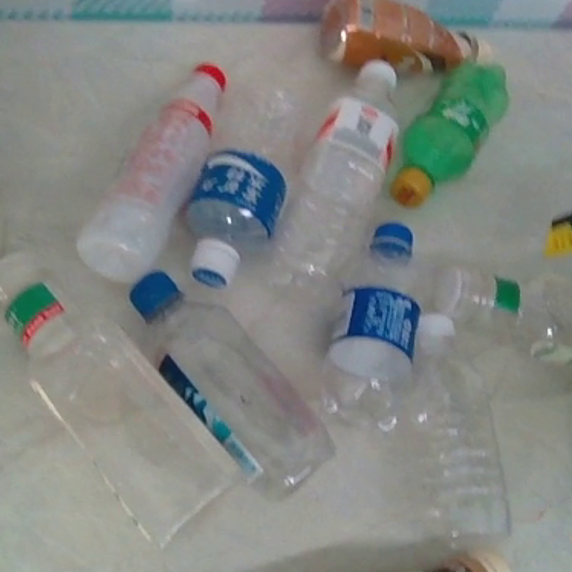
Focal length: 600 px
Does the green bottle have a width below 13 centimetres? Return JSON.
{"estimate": true}
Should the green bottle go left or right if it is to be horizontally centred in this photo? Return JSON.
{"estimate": "left"}
